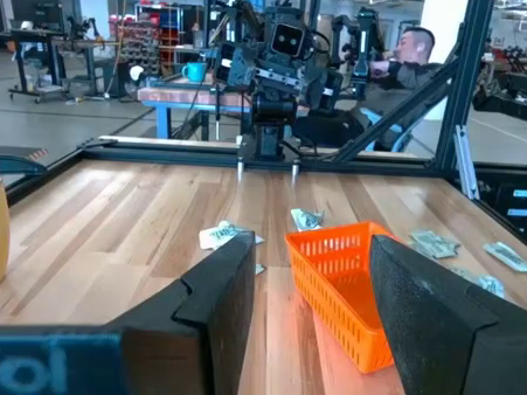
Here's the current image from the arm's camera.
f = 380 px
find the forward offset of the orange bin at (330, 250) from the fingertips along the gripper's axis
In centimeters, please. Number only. 27.5
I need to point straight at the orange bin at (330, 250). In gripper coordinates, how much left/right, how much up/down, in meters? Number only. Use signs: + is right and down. [0.040, 0.153]
